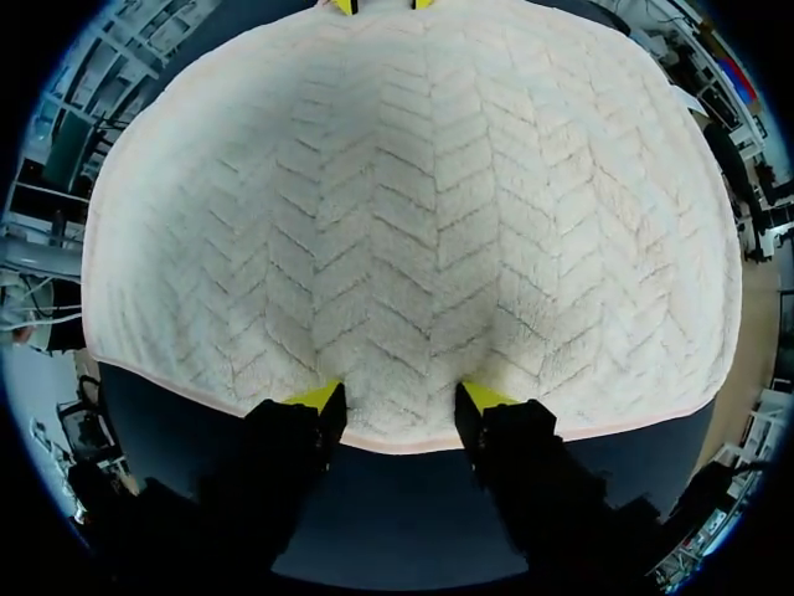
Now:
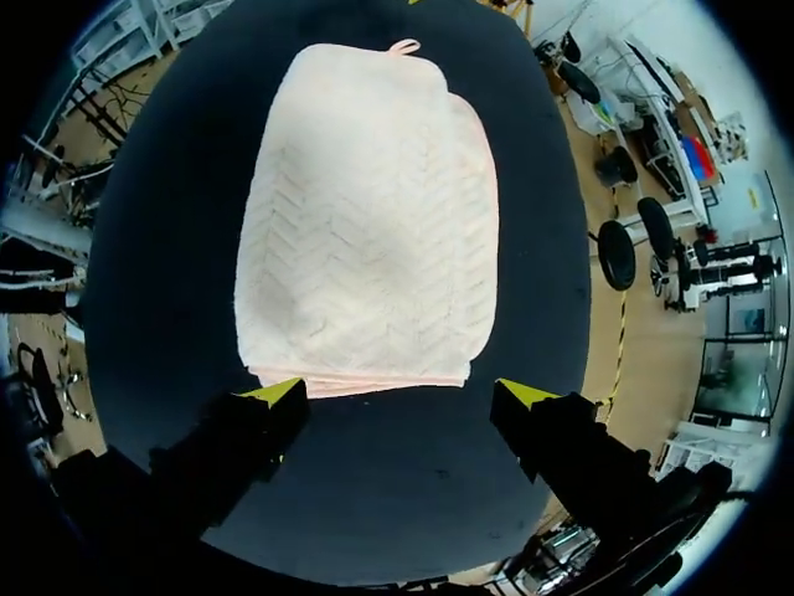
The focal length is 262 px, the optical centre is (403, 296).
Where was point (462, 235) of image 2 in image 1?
[505, 94]
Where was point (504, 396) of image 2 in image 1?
on the gripper
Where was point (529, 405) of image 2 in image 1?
on the gripper
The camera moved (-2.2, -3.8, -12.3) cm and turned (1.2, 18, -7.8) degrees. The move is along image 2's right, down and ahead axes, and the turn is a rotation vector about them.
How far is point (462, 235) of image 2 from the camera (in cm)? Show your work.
In image 1: (505, 94)
Lens distortion: too large to triangulate
Estimated depth ≈ 23.6 cm
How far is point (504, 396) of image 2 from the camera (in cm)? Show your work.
In image 1: it moves with the camera, so can't triangulate
Estimated depth ≈ 9.3 cm
